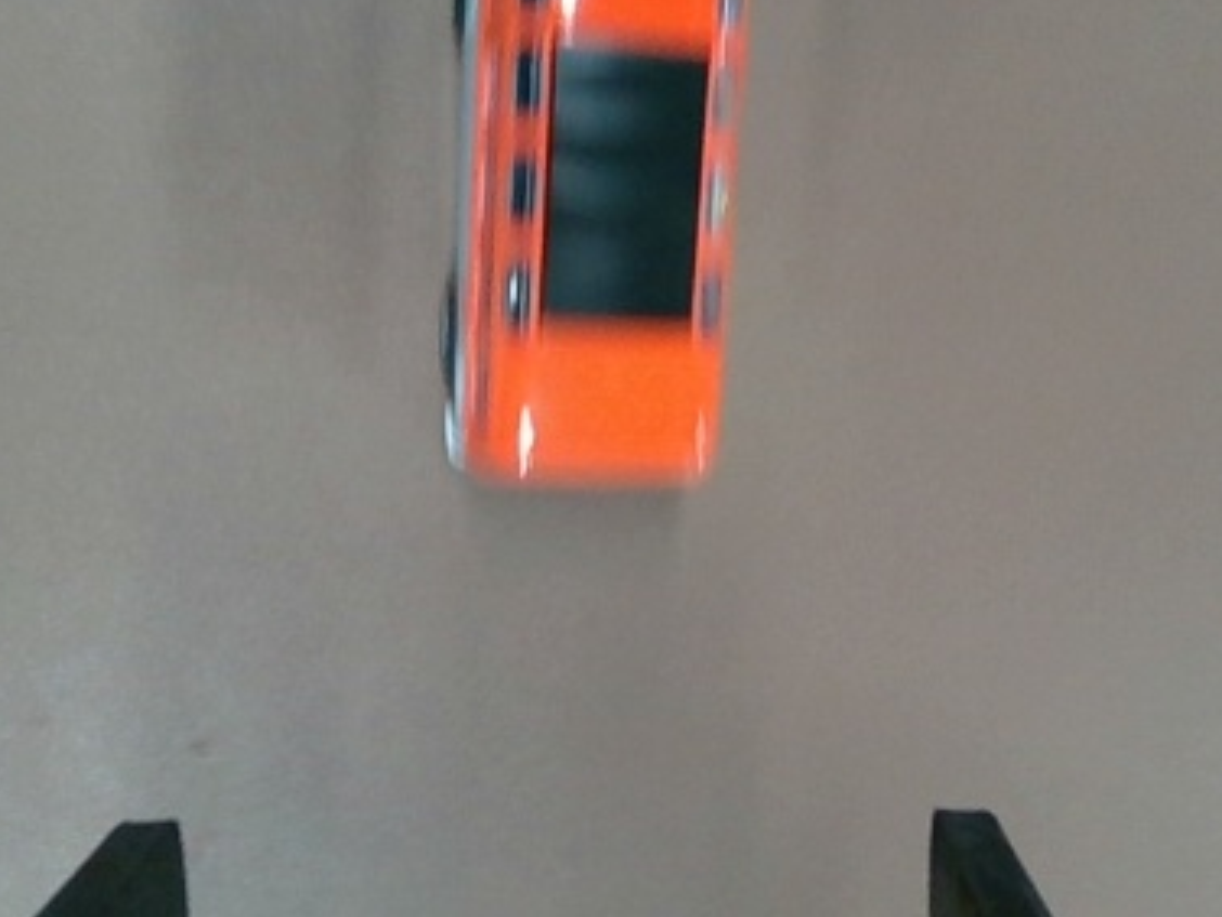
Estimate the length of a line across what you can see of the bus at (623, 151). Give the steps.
Real size ≈ 5.0 cm
Edge pixels: (461, 147), (737, 155)
Size in pixels = √((737 − 461)² + (155 − 147)²) = 276 px
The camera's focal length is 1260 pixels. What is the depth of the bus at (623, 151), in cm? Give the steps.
Depth = focal length × real size / size in pixels = 1260 × 5.0 / 276 = 22.8 cm
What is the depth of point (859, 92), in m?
0.28
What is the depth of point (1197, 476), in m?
0.31
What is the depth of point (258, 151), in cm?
24.8
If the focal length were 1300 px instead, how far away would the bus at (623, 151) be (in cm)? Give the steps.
Depth = focal length × real size / size in pixels = 1300 × 5.0 / 276 = 23.6 cm
